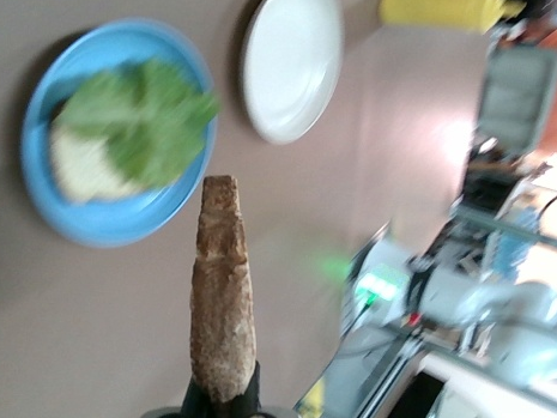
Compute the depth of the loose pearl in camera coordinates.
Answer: Not in frame
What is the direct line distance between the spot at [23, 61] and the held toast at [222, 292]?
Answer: 30.4 cm
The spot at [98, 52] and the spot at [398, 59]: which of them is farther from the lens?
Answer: The spot at [398, 59]
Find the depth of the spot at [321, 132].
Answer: 74.4 cm
